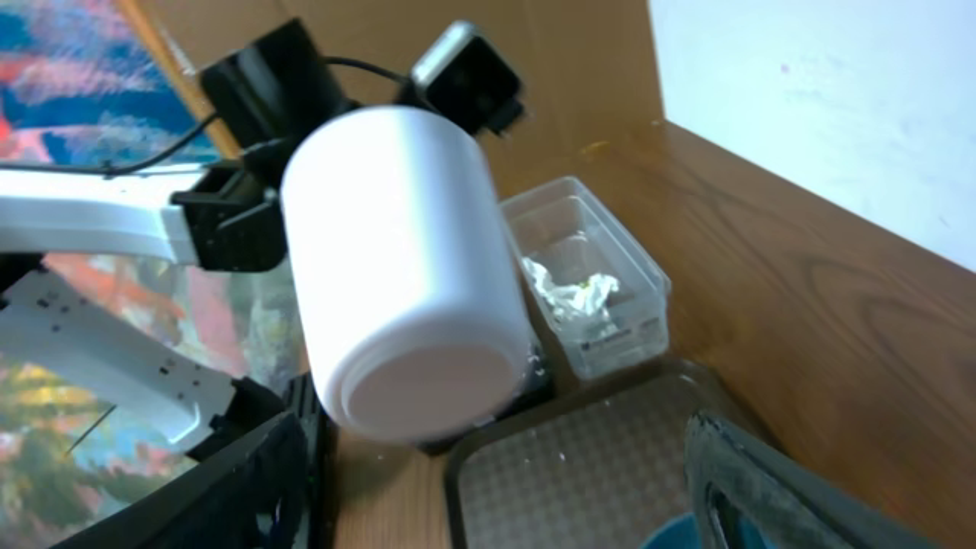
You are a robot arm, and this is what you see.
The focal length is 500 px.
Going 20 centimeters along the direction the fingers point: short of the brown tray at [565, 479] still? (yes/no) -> Yes
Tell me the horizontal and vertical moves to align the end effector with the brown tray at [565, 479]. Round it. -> Right by 8 centimeters / down by 31 centimeters
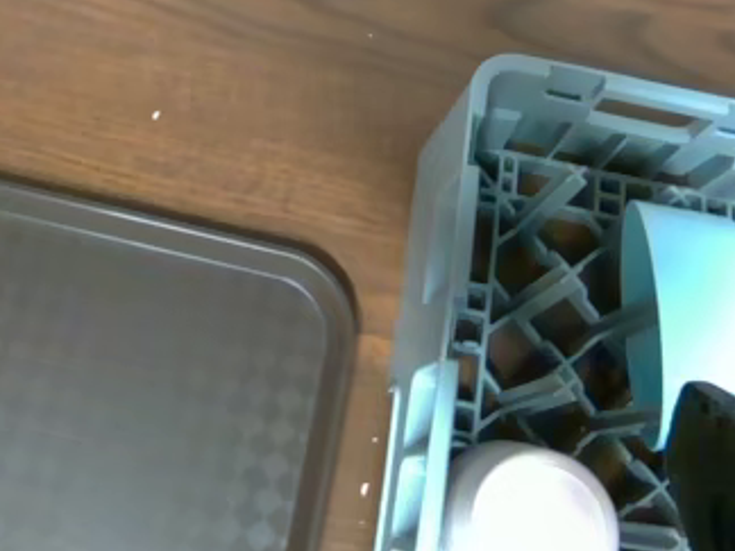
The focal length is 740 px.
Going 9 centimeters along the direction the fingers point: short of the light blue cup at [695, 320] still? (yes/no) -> Yes
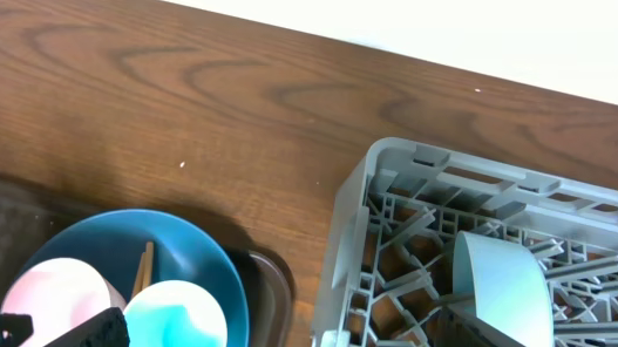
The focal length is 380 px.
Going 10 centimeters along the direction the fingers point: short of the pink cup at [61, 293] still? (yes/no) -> Yes
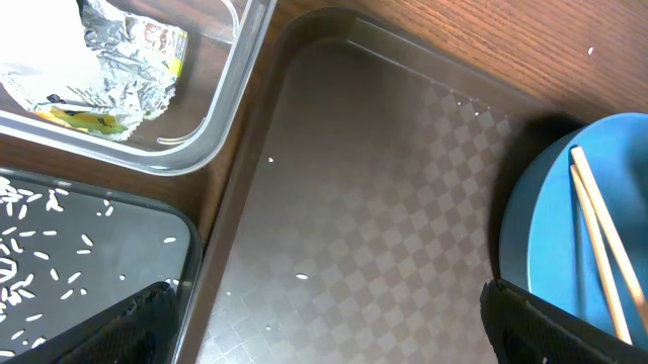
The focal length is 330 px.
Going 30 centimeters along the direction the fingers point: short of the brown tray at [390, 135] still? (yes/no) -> No
